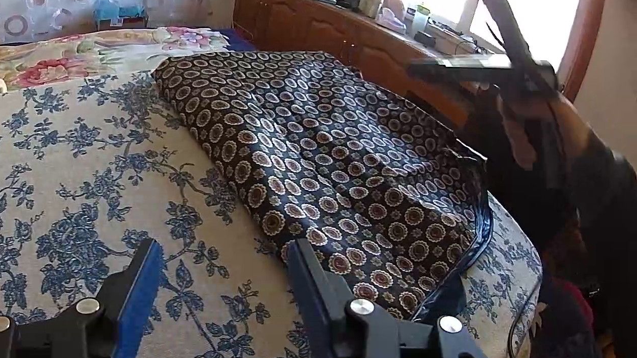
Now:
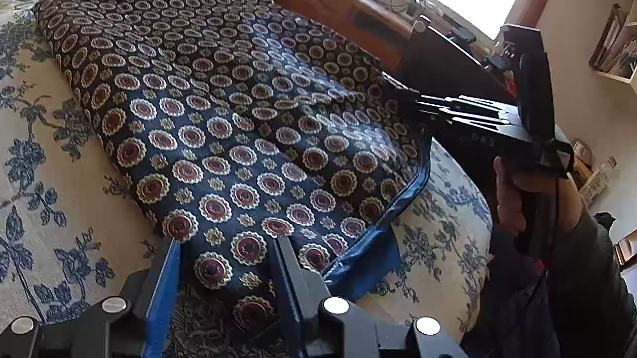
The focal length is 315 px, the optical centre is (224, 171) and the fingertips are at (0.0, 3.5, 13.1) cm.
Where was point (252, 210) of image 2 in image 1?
[363, 266]
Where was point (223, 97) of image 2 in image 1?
[327, 175]
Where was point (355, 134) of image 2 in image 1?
[427, 204]
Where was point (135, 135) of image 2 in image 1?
[274, 208]
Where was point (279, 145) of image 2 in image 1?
[371, 220]
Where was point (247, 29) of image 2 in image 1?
[339, 102]
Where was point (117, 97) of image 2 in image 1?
[257, 173]
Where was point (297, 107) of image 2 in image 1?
[383, 182]
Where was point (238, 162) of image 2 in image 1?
[346, 231]
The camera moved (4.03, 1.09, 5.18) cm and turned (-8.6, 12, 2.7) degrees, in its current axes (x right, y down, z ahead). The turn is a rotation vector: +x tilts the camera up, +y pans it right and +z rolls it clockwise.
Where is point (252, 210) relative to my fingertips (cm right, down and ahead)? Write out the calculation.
Match in image 1: (363, 266)
Lens distortion: too large to triangulate
Depth ≈ 14.4 cm
Right of the camera = (x - centre x) · depth / focal length = (252 - 224) · 14.4 / 315 = 1.3 cm
Down from the camera = (y - centre y) · depth / focal length = (210 - 171) · 14.4 / 315 = 1.8 cm
Offset = (right, down, depth) - fingertips = (1.3, 1.8, 14.4) - (0.0, 3.5, 13.1) = (1.3, -1.7, 1.3) cm
If I closed now, would that point be between the fingertips? no
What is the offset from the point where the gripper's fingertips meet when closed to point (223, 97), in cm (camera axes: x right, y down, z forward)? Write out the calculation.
Match in image 1: (327, 175)
Lens distortion: too large to triangulate
Depth ≈ 20.1 cm
Right of the camera = (x - centre x) · depth / focal length = (223 - 224) · 20.1 / 315 = -0.1 cm
Down from the camera = (y - centre y) · depth / focal length = (97 - 171) · 20.1 / 315 = -4.7 cm
Offset = (right, down, depth) - fingertips = (-0.1, -4.7, 20.1) - (0.0, 3.5, 13.1) = (-0.1, -8.2, 7.0) cm
If I closed now, would that point be between the fingertips? no
